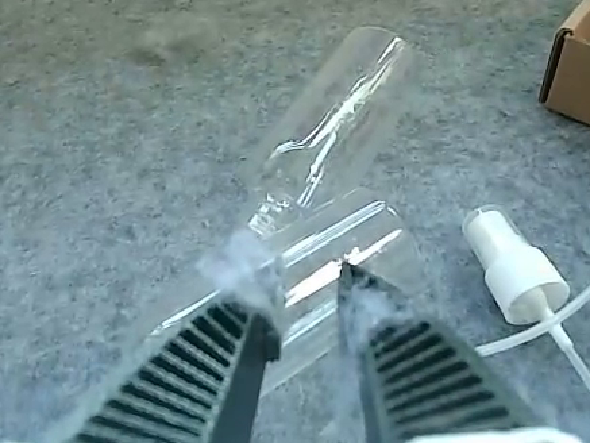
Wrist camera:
<question>Identify whichever of pixel (454, 161) and pixel (138, 336) lies farther from the camera.</question>
<answer>Pixel (454, 161)</answer>
<question>What's the depth to pixel (153, 88)?</question>
<answer>31.7 centimetres</answer>
<question>does pixel (164, 200) sit further than 10 centimetres away from the lens</question>
<answer>Yes</answer>
<question>Pixel (134, 249) or pixel (586, 400): which one is nearer the camera?</question>
<answer>Pixel (586, 400)</answer>
<question>What depth would a depth sensor at the camera report for pixel (575, 378)?</question>
<answer>20.1 centimetres</answer>
